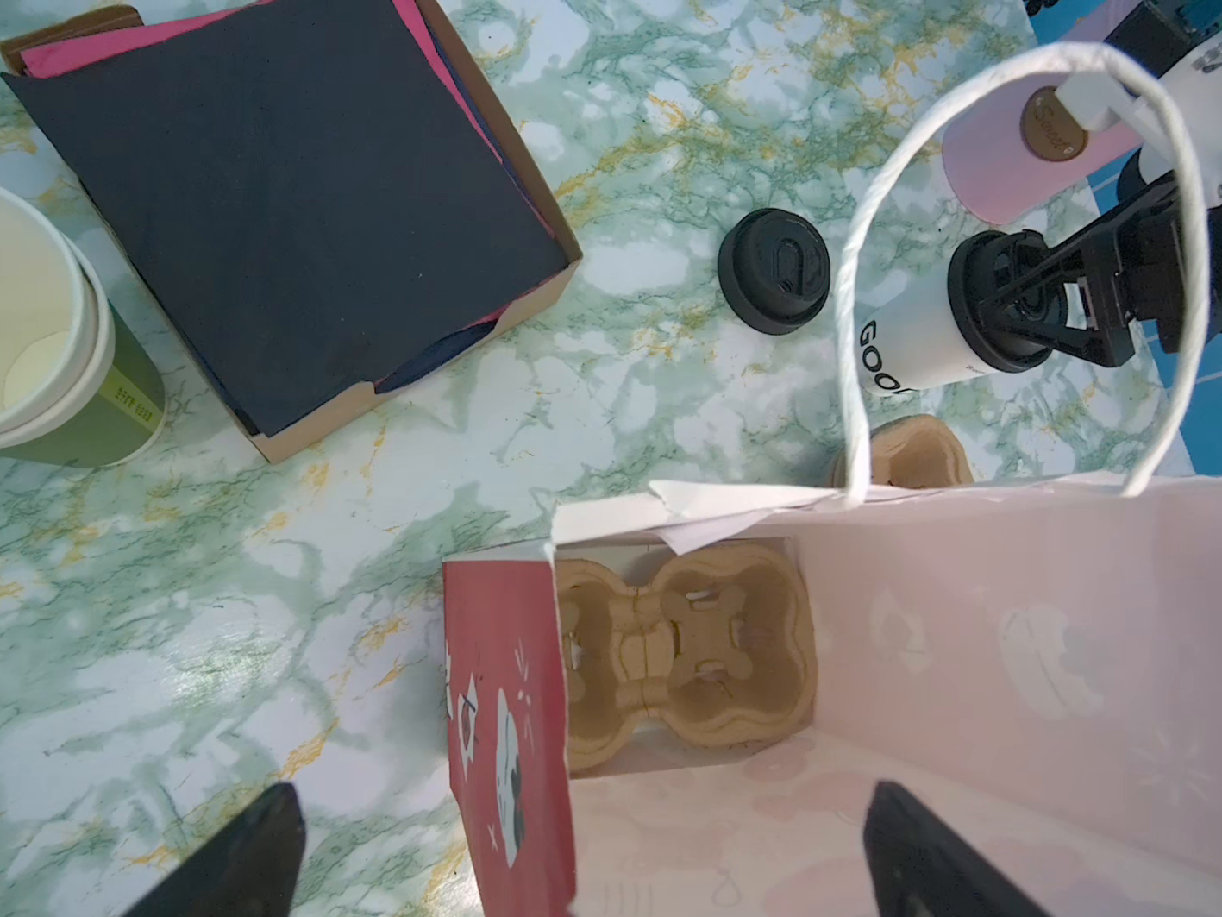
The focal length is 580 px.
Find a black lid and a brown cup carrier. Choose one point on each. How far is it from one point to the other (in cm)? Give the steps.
Black lid: pixel (772, 256), depth ≈ 43.2 cm
Brown cup carrier: pixel (692, 652), depth ≈ 37.5 cm
Gap in the image plane ≈ 27.0 cm
Depth gap = 43.2 - 37.5 = 5.7 cm
Distance = √(gap in the image plane² + depth gap²) = √(27.0² + 5.7²) = 27.6 cm
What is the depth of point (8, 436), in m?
0.205
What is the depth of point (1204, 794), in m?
0.189
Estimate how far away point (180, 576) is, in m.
0.308
